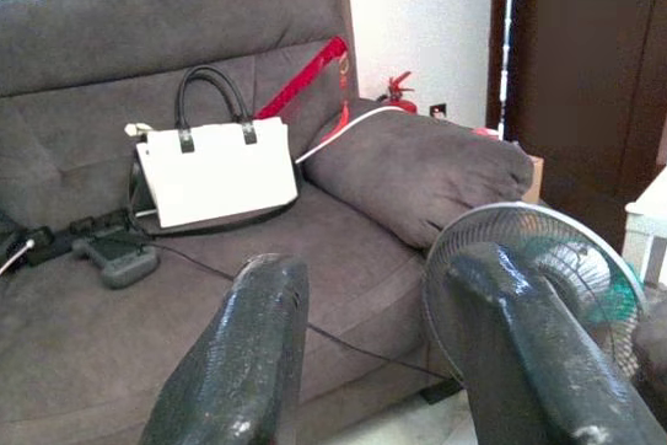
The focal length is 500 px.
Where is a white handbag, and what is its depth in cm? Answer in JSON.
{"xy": [206, 172], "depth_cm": 94.5}
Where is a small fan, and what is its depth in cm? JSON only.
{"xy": [596, 285], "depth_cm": 63.1}
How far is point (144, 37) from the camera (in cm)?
102.3
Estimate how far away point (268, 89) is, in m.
1.109
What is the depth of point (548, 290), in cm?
7.7
